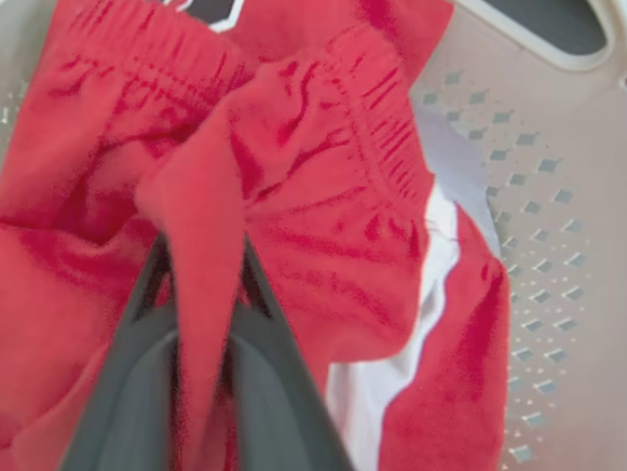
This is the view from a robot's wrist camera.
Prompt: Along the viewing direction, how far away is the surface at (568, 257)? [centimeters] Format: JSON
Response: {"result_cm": 22.1}

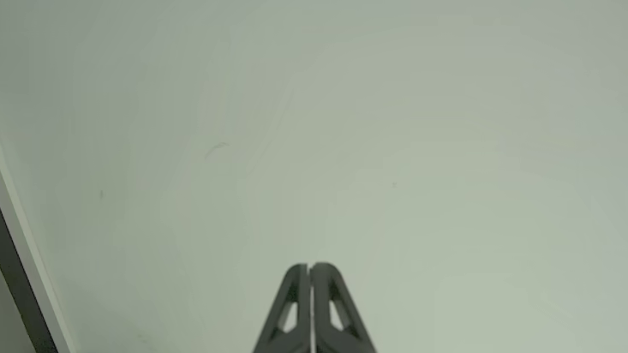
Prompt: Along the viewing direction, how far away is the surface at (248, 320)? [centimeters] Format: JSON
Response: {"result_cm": 68.0}

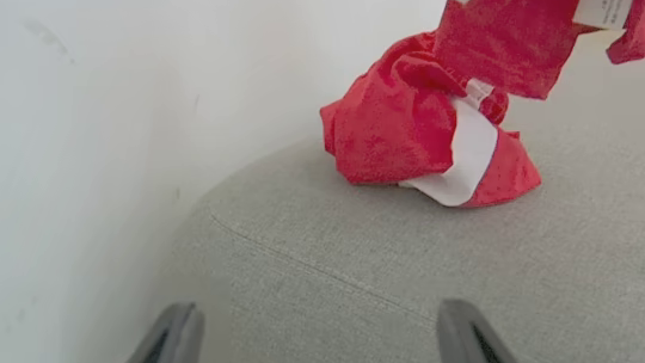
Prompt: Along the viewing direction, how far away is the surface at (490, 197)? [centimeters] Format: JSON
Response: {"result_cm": 44.5}

